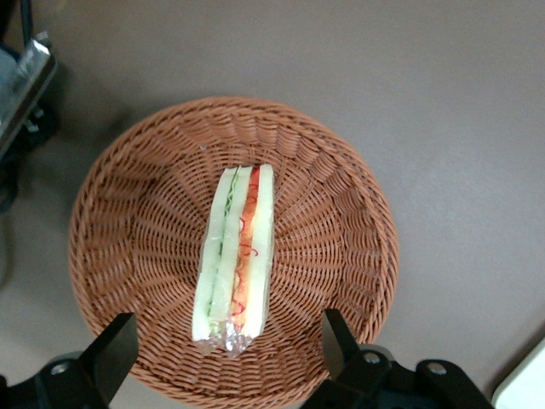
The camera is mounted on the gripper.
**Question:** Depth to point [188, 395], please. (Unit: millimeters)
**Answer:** 317 millimeters or so.

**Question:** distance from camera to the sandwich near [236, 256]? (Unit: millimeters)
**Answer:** That's 247 millimeters.

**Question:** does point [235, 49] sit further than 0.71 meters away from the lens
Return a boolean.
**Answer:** false

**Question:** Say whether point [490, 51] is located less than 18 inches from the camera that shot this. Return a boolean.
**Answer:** true

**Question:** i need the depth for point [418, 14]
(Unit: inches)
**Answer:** The camera is 11.9 inches from point [418, 14].

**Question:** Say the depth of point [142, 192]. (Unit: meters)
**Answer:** About 0.320 meters.

